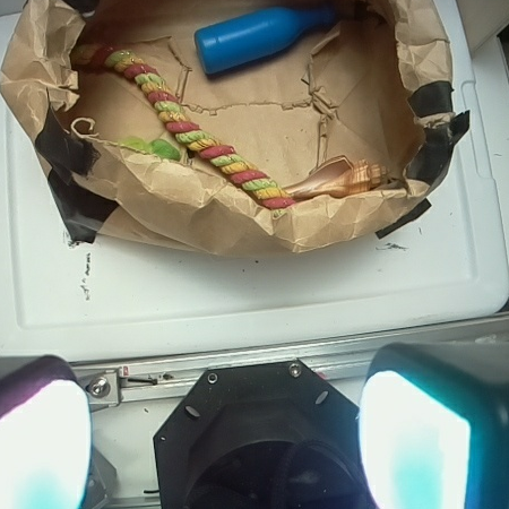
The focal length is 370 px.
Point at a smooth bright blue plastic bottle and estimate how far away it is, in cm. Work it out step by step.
Pixel: (247, 37)
Edge pixels: (259, 10), (273, 53)
Span in the image = √((273 − 259)² + (53 − 10)²) = 45 px
True span ≈ 3.4 cm
Distance = focal length × true span / span in the image = 370 × 3.4 / 45 = 28.0 cm
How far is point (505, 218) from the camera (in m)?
0.29
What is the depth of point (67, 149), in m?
0.20
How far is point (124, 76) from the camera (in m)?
0.30
